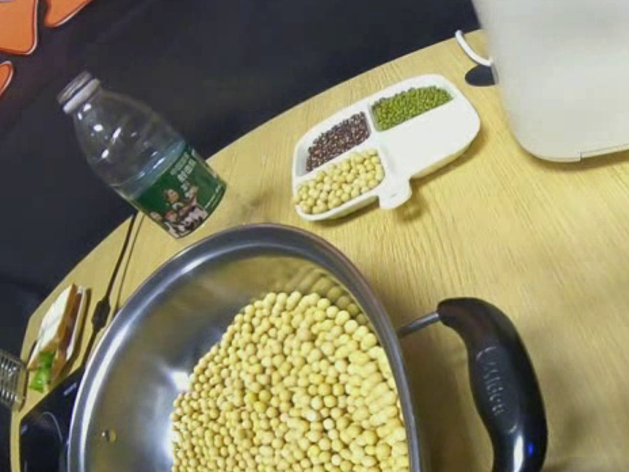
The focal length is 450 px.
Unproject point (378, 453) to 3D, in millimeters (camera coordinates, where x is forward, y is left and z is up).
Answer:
(162, -22, -100)

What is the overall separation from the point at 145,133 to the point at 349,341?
7.24 inches

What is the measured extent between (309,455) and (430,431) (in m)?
0.061

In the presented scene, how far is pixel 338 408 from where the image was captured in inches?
7.45

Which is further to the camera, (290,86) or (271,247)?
(290,86)

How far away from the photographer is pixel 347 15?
491mm

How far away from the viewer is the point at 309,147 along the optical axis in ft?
1.198

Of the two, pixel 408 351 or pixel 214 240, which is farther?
pixel 214 240

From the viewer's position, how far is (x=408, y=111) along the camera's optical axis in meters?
0.309

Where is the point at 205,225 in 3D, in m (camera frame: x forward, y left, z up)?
(0.280, 0.070, 0.010)

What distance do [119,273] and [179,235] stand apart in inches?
9.68

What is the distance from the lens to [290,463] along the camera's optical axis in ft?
0.617

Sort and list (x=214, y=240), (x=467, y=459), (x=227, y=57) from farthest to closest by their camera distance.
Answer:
(x=227, y=57) → (x=214, y=240) → (x=467, y=459)

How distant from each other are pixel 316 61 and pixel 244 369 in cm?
44.4

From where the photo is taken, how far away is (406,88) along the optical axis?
13.83 inches

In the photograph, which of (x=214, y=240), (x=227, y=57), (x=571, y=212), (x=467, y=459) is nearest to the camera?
(x=467, y=459)

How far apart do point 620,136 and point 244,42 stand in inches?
18.54

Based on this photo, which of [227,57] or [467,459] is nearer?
[467,459]

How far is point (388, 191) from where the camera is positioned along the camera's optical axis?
24.8cm

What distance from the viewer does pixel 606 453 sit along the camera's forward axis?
0.112 meters

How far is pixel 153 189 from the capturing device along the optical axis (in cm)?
25.9

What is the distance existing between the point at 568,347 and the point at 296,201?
20.3 cm

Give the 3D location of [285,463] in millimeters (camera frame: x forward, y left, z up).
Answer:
(190, 22, -118)
